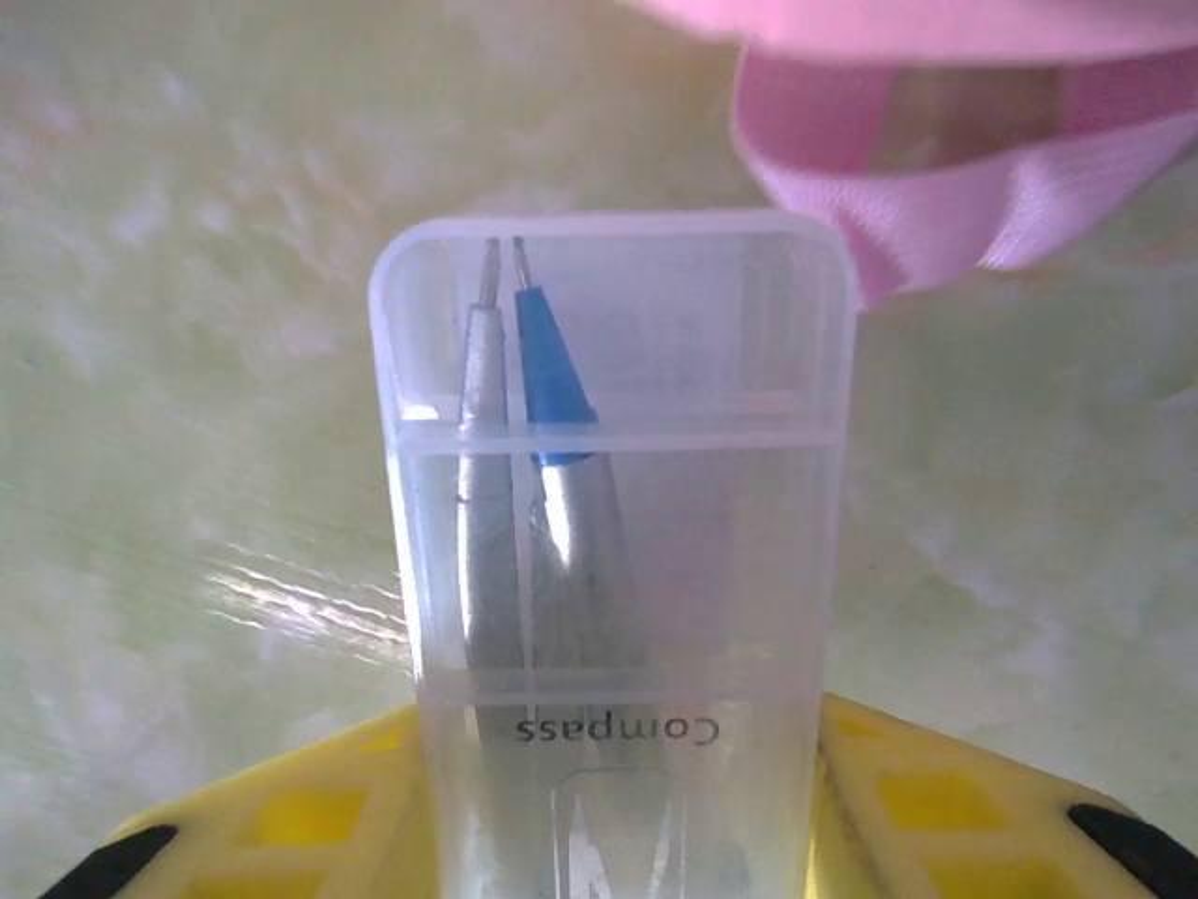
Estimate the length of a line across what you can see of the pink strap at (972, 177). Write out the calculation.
Physical span ≈ 6.7 cm
Opposite edges: (759, 177), (1150, 177)
Apparent span = 1150 − 759 = 391 px
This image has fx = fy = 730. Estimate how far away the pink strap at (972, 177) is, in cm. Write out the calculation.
Depth = focal length × physical span / apparent span = 730 × 6.7 / 391 = 12.5 cm
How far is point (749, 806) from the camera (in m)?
0.076
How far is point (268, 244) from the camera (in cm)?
13.8
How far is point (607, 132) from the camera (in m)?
0.131
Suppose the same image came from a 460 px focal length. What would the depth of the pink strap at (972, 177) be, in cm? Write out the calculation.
Depth = focal length × physical span / apparent span = 460 × 6.7 / 391 = 7.9 cm
